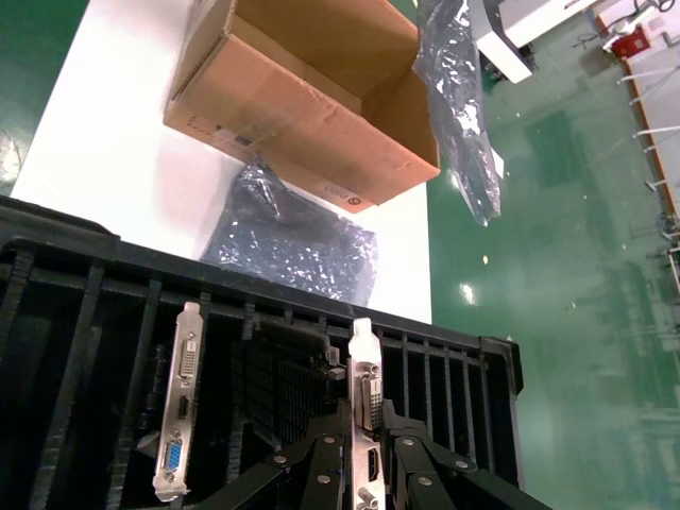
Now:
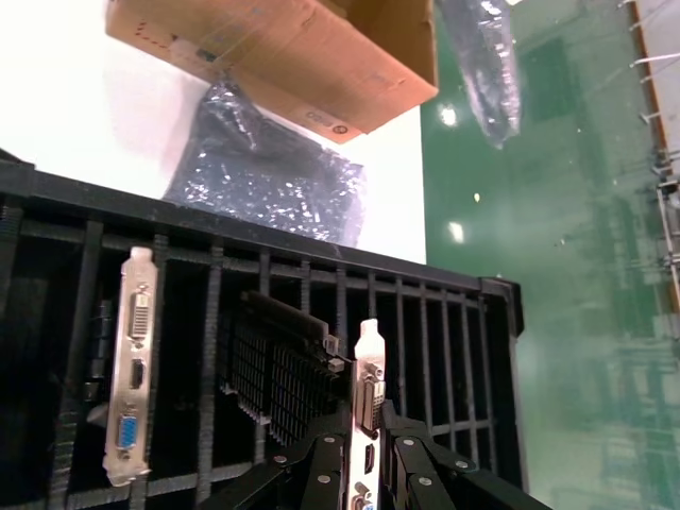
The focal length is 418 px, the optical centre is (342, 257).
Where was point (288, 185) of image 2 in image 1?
[307, 250]
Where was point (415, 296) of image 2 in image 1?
[420, 353]
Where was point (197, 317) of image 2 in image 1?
[228, 363]
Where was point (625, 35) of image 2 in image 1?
[625, 109]
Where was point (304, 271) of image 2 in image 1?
[321, 326]
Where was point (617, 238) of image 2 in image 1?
[631, 303]
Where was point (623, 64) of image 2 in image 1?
[625, 135]
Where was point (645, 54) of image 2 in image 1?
[647, 126]
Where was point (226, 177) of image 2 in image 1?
[255, 243]
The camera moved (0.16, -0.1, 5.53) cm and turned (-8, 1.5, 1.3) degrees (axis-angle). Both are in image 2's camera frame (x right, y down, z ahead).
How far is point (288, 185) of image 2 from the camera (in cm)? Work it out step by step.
In image 1: (307, 250)
Lens distortion: small
Corrected for the turn = (307, 250) rotated by (8, -1.5, -1.3) degrees = (295, 192)
Shift in x = 295 - 288 = 7 px, too small to triangulate
Estimated depth ≈ 48.4 cm
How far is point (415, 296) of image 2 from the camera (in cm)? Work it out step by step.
In image 1: (420, 353)
Lens distortion: small
Corrected for the turn = (420, 353) rotated by (8, -1.5, -1.3) degrees = (409, 291)
Shift in x = 409 - 415 = -6 px, too small to triangulate
Estimated depth ≈ 43.8 cm
